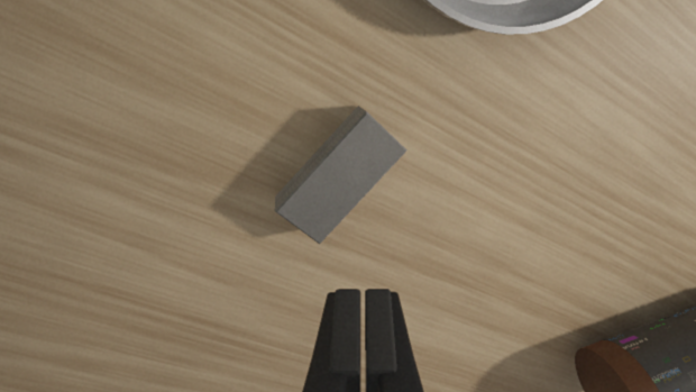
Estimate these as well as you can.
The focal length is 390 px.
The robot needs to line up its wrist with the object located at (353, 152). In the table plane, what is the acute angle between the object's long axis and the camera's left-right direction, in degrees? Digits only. 47
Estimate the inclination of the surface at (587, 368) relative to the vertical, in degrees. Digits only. 0
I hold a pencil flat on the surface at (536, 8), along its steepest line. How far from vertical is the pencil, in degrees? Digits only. 49
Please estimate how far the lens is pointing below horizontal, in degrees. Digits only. 67
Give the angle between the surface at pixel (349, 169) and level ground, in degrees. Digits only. 0
